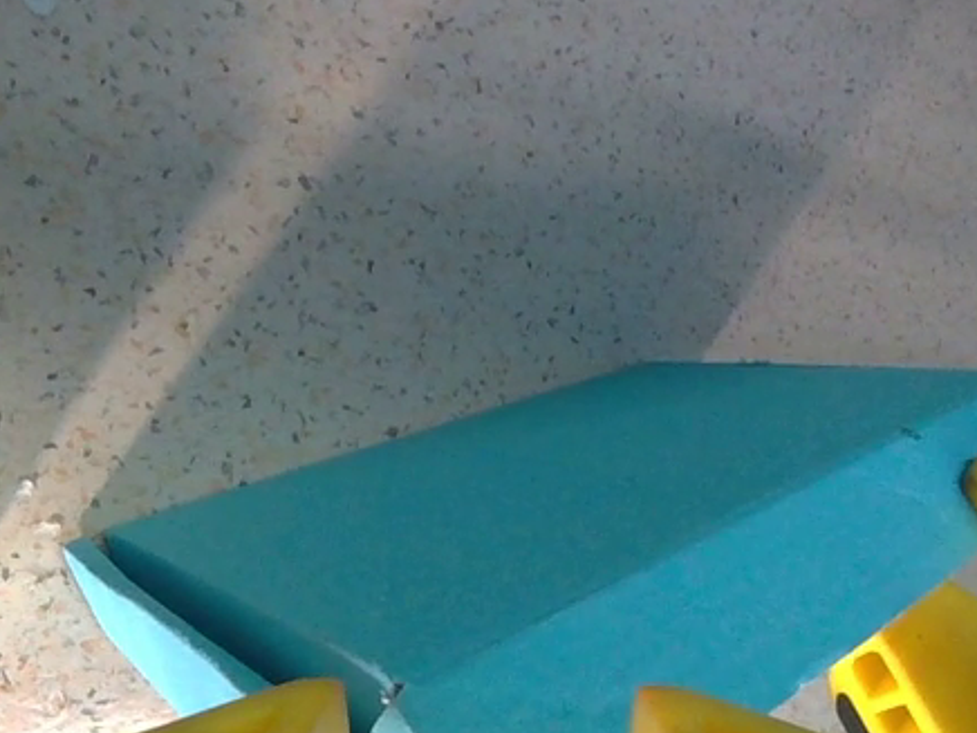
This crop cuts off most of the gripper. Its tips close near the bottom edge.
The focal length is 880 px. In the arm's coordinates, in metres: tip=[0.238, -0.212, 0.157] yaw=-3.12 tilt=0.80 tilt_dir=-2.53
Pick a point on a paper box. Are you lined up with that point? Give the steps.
Paper box: pixel (698, 525)
Spot straight below the gripper: (394, 683)
Error right in the picture ≈ 0.056 m
Error up in the picture ≈ 0.013 m
Picture right, in the arm's axes = (cos(yaw), sin(yaw)) = (cos(-3.12), sin(-3.12)) = (-1.000, -0.022)
Picture up, in the arm's axes = (-sin(yaw), cos(yaw)) = (0.022, -1.000)
Move = error right * picture right + error up * picture up = 0.056 * (-1.000, -0.022) + 0.013 * (0.022, -1.000) = (-0.056, -0.014) m
Goal = tip + move = (0.238, -0.212) + (-0.056, -0.014) = (0.182, -0.226) m
Length of the move = sqrt((-0.056)^2 + (-0.014)^2) = 0.058 m
Lined up (within 0.02 m)? 0.058 >= 0.02, so no
